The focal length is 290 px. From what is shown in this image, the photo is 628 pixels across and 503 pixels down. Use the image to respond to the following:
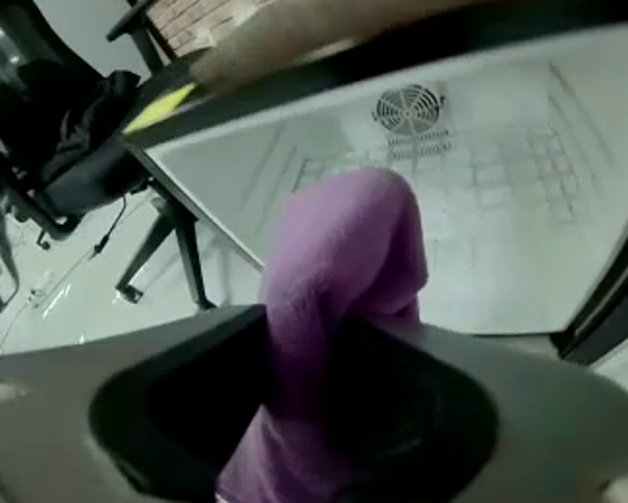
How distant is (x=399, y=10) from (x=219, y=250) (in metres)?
0.81

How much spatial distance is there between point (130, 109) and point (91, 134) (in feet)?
0.52

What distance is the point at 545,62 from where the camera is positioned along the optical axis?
0.22 meters

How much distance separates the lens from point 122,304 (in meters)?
0.92

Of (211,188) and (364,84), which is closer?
(364,84)

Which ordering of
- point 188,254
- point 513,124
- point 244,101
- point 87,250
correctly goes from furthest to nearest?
point 87,250 → point 188,254 → point 513,124 → point 244,101

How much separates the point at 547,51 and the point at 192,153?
11.17 inches

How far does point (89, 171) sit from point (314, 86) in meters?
0.44

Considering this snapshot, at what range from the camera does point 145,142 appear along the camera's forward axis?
0.21 metres

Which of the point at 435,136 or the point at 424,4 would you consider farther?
the point at 435,136

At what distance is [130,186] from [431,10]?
47.4 centimetres

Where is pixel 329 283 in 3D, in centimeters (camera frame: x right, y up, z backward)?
(0.5, -1.0, -9.7)

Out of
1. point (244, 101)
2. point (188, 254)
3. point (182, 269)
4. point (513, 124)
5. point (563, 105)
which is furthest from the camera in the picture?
point (182, 269)

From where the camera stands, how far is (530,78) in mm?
248

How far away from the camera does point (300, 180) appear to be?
0.42m

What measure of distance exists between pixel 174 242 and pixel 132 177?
0.60 m

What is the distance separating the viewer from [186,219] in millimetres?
765

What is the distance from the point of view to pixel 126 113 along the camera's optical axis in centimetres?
59.5

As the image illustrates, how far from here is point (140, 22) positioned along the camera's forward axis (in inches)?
21.65

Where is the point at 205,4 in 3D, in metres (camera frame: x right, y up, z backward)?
(-0.405, 0.875, -0.774)

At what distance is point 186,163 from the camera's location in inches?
10.17

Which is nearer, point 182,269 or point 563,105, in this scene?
point 563,105

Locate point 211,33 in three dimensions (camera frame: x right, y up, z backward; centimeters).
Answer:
(-41.6, 84.2, -90.5)
